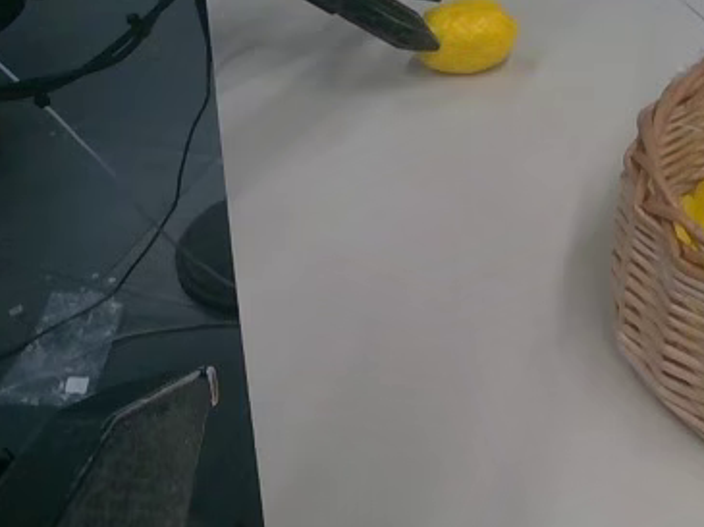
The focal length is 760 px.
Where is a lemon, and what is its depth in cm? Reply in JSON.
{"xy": [475, 33], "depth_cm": 49.6}
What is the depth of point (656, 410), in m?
0.320
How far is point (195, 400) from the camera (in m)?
0.094
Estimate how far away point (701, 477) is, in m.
0.297
